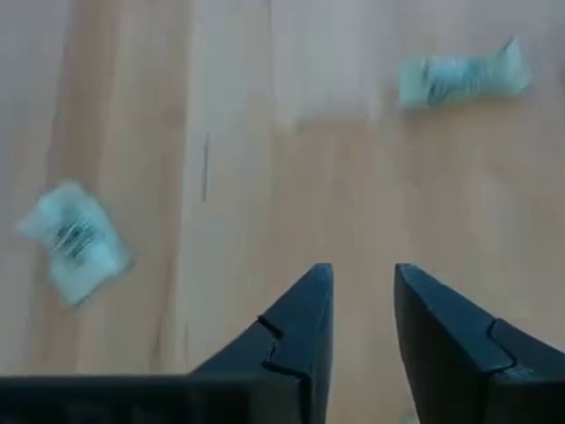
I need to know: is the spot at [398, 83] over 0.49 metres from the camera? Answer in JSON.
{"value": false}
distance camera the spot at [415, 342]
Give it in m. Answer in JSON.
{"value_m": 0.08}
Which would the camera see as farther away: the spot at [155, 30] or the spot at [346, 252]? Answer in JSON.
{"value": "spot at [155, 30]"}
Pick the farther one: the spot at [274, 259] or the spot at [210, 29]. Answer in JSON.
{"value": "spot at [210, 29]"}
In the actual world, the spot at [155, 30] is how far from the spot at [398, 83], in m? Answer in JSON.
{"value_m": 0.14}
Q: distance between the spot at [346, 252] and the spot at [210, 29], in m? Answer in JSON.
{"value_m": 0.15}
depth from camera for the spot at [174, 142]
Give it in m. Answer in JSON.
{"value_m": 0.22}
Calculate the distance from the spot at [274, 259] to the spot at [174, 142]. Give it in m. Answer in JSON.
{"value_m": 0.08}
